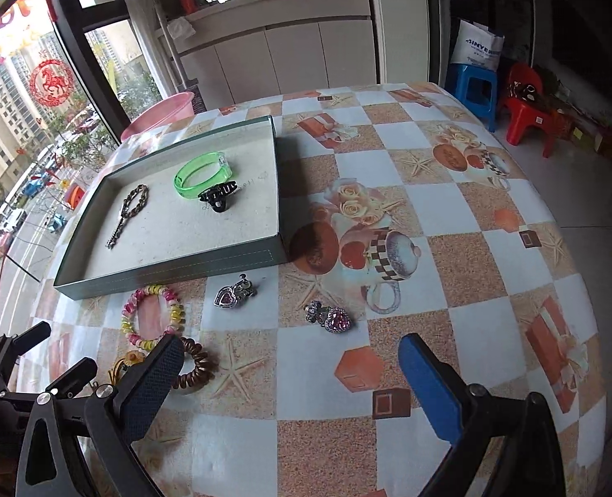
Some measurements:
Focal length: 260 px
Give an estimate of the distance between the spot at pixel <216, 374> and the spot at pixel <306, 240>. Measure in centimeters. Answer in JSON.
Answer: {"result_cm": 13.1}
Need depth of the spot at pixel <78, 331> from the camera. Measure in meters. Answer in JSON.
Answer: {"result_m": 0.193}
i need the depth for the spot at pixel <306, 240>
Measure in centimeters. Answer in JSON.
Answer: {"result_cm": 21.8}
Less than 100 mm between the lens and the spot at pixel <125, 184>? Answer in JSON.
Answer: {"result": false}
